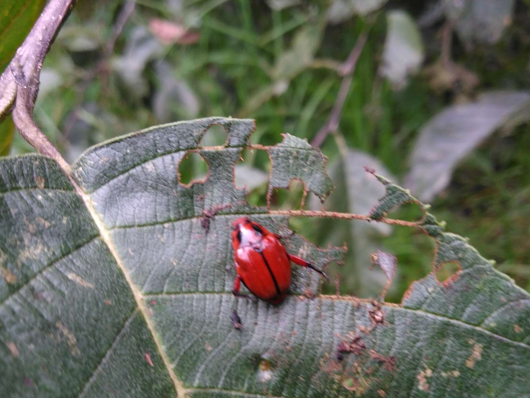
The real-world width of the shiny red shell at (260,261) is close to 9 millimeters.
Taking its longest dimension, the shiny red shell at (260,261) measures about 15 millimeters.
